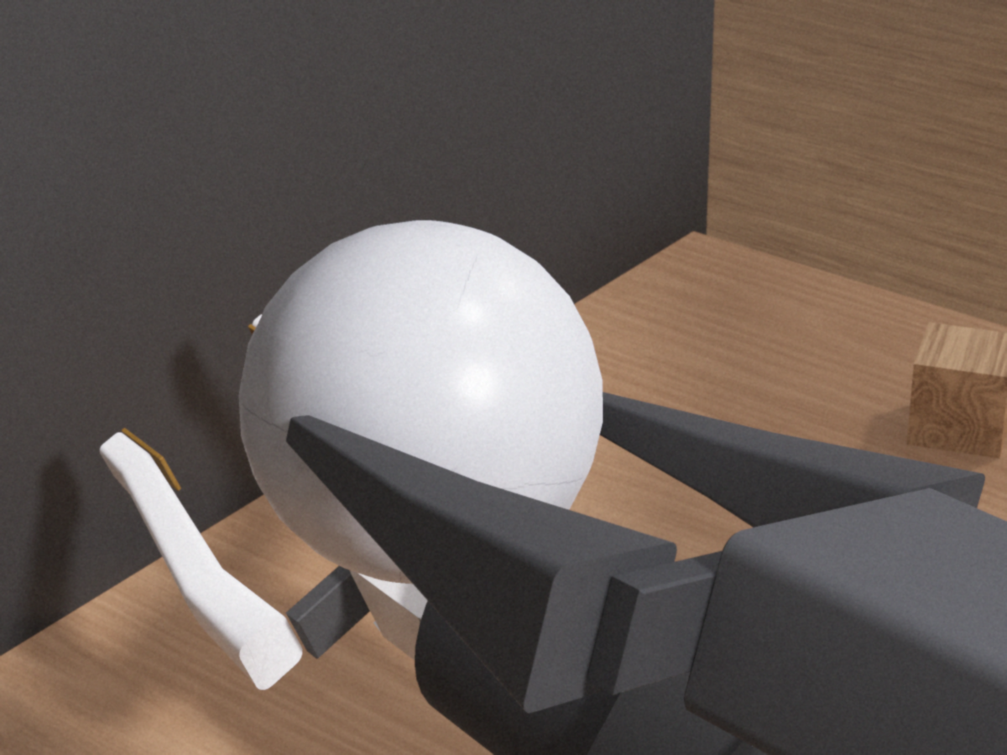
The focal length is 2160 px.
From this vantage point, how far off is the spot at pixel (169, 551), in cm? 66.4
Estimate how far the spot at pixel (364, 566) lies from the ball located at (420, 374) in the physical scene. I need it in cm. 4.1
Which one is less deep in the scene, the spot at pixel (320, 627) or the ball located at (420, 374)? ball located at (420, 374)
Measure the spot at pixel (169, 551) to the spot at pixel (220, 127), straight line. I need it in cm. 18.0
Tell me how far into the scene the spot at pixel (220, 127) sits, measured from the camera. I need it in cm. 77.3
